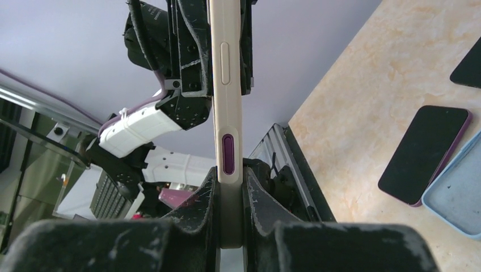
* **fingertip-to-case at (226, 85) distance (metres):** 0.060
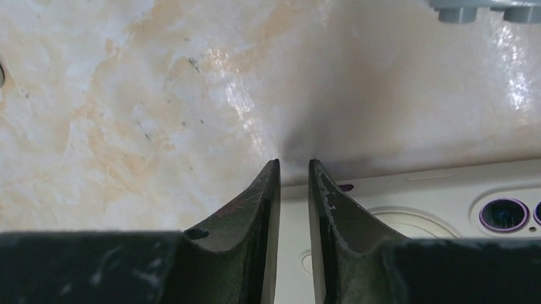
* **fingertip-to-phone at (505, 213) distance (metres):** 0.083
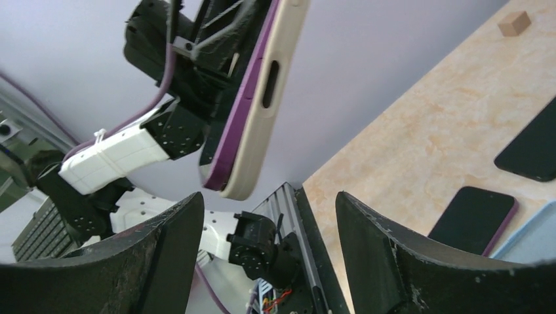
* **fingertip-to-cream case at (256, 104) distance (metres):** 0.059
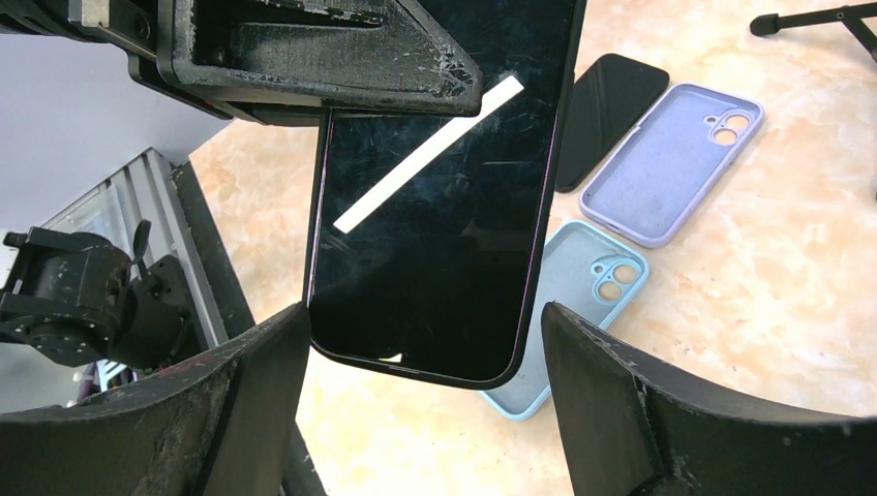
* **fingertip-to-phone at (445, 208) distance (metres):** 0.036
